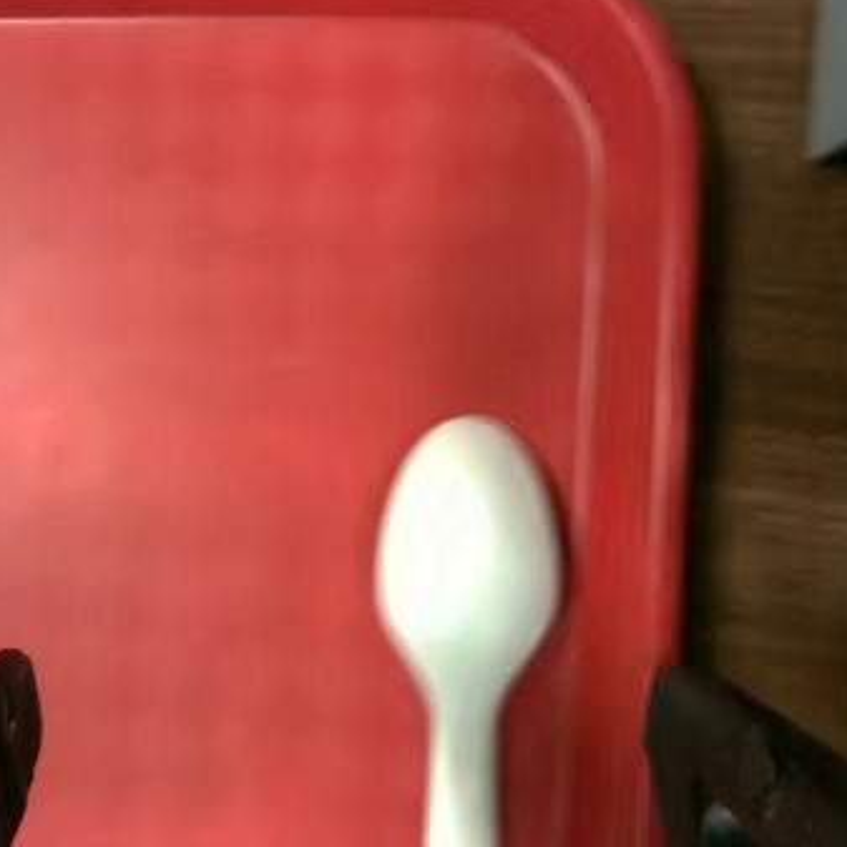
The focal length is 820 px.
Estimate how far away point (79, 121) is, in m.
0.182
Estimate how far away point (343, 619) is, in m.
0.166
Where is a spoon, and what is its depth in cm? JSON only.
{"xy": [473, 574], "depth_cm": 15.4}
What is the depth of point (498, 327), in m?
0.167
